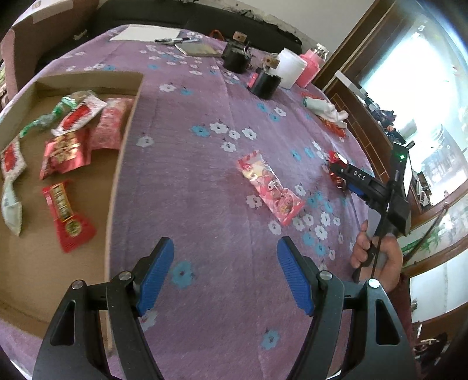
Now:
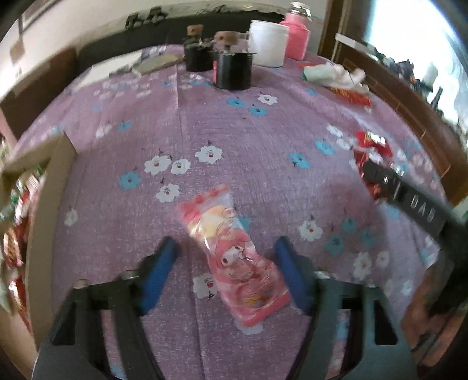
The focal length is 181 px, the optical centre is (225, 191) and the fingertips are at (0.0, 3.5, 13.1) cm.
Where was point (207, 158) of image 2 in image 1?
[248, 135]
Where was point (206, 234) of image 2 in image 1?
[257, 174]
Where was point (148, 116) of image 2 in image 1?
[205, 92]
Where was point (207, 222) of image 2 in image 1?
[256, 168]
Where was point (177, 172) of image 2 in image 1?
[232, 137]
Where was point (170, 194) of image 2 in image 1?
[230, 148]
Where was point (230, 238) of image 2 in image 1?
[270, 177]
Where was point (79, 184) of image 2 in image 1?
[151, 119]
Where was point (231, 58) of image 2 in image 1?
[268, 76]
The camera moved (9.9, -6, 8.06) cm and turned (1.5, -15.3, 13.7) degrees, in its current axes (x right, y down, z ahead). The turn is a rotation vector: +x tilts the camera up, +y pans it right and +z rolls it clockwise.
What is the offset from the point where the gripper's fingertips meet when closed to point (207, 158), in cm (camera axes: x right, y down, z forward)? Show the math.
Match in image 1: (248, 135)
Lens distortion: small
With the camera's turn undone = (248, 135) rotated by (-1.5, 15.3, -13.7) degrees = (285, 127)
Parallax in x = 285 − 207 = 78 px
Pixels from centre = 285 − 225 = 60 px
Depth = (focal length × move right − pixels from centre × move ahead) ÷ parallax = (181 × 9.9 − 60 × 8.06) ÷ 78 = (1791.9 − 483.6) ÷ 78 = 1308.3 ÷ 78 = 16.8 cm
Right of the camera = (x − centre x) × depth ÷ focal length = (207 − 225) × 16.8 ÷ 181 = -1.7 cm
Down from the camera = (y − centre y) × depth ÷ focal length = (158 − 191) × 16.8 ÷ 181 = -3.1 cm
From the fingertips = (right, down, depth) − fingertips = (-1.7, -3.1, 16.8) − (0.0, 3.5, 13.1) = (-1.7, -6.6, 3.7) cm
Between the fingers? no
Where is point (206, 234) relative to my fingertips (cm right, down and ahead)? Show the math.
Match in image 1: (257, 174)
Lens distortion: small
With the camera's turn undone = (257, 174) rotated by (-1.5, 15.3, -13.7) degrees = (305, 164)
Parallax in x = 305 − 206 = 99 px
Pixels from centre = 305 − 225 = 80 px
Depth = (focal length × move right − pixels from centre × move ahead) ÷ parallax = (181 × 9.9 − 80 × 8.06) ÷ 99 = (1791.9 − 644.8) ÷ 99 = 1147.1 ÷ 99 = 11.6 cm
Right of the camera = (x − centre x) × depth ÷ focal length = (206 − 225) × 11.6 ÷ 181 = -1.2 cm
Down from the camera = (y − centre y) × depth ÷ focal length = (234 − 191) × 11.6 ÷ 181 = 2.8 cm
From the fingertips = (right, down, depth) − fingertips = (-1.2, 2.8, 11.6) − (0.0, 3.5, 13.1) = (-1.2, -0.7, -1.5) cm
Between the fingers? maybe
